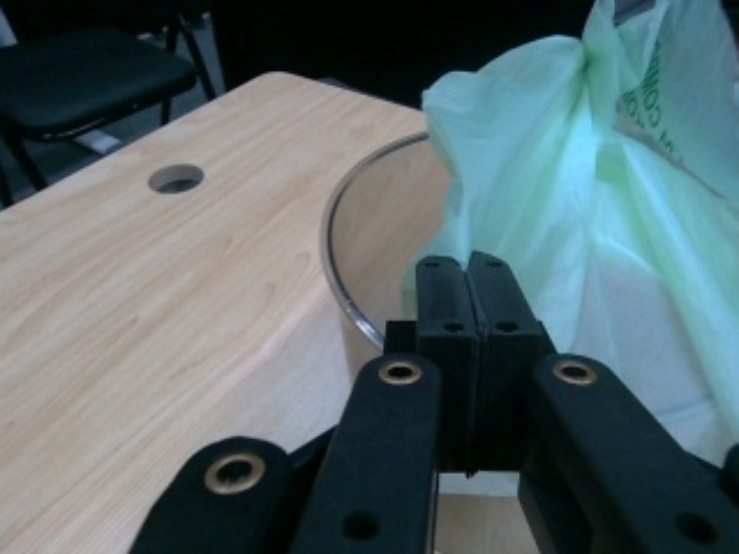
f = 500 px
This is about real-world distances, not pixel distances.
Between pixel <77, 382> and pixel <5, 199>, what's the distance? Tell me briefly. roughly 1.071 m
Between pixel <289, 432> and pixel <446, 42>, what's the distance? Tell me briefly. roughly 1.293 m
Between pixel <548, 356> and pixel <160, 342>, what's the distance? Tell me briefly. roughly 0.323 m
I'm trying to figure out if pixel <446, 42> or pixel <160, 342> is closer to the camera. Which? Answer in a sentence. That would be pixel <160, 342>.
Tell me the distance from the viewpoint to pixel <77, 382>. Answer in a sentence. It's 0.329 m away.
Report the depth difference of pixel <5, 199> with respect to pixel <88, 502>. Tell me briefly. 0.896 m, approximately.
